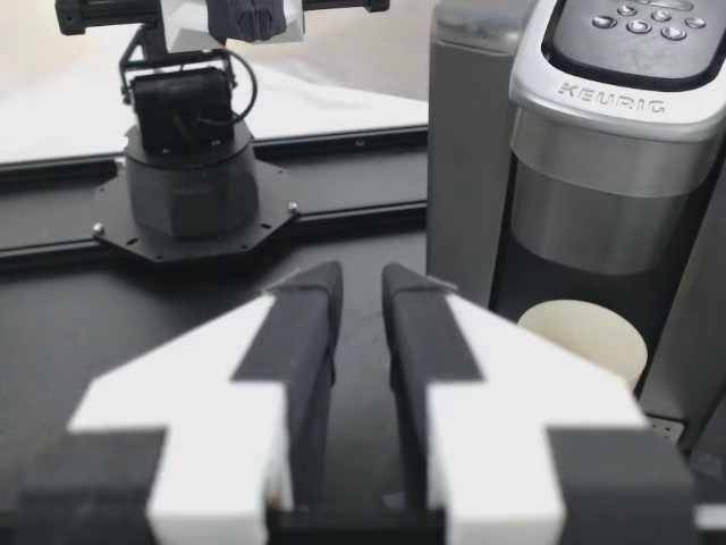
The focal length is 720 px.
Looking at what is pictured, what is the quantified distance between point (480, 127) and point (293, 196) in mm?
333

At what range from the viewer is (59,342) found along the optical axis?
23.88 inches

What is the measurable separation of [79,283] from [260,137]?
28.2 cm

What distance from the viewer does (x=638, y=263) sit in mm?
369

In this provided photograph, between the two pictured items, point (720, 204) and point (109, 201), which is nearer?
point (720, 204)

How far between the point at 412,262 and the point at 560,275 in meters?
0.23

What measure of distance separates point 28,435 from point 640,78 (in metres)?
0.47

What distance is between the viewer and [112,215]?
2.310 ft

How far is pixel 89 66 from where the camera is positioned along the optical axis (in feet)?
3.23

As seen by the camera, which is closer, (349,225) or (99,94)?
(349,225)

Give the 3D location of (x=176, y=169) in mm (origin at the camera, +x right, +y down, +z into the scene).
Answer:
(-163, -101, 642)

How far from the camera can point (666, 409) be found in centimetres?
52.2

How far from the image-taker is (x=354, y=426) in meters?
0.54

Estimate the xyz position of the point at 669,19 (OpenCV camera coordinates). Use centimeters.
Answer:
(14.0, -11.9, 32.6)

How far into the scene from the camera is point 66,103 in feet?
3.10

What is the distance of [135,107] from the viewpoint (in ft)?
2.05
